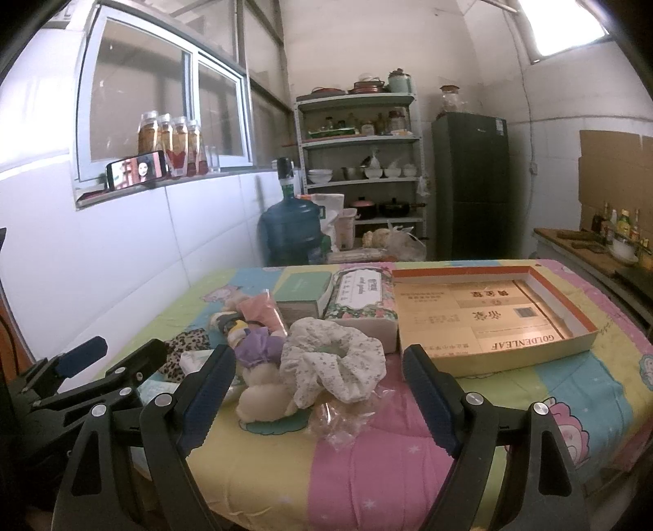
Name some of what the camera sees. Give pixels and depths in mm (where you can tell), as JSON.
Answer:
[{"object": "pink packet", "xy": [261, 310], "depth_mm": 286}, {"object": "shallow cardboard tray", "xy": [579, 326]}, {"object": "green box", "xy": [304, 295], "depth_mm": 304}, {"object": "white floral scrunchie", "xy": [335, 363], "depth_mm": 190}, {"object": "floral tissue box", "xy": [361, 302], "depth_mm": 290}]

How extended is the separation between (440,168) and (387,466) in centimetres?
217.8

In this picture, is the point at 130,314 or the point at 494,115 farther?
the point at 494,115

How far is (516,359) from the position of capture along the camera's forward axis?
0.20m

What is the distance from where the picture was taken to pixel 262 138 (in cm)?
150.9

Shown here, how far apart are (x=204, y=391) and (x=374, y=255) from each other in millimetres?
1066

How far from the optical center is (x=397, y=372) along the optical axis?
0.25 m

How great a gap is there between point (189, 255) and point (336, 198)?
97.8 centimetres

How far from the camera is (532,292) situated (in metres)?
0.34

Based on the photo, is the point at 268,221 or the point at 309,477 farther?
the point at 268,221

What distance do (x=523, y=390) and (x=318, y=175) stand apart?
79.00 inches

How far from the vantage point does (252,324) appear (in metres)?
0.28

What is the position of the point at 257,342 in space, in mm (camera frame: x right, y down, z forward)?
(-65, 65, 249)

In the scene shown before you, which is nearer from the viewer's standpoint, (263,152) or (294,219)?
(294,219)

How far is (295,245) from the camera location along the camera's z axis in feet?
3.64

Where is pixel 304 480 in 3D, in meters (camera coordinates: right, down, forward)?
(-0.014, 0.161, 0.154)

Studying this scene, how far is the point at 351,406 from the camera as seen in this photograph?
0.18m

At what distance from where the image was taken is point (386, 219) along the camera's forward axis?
1.98m
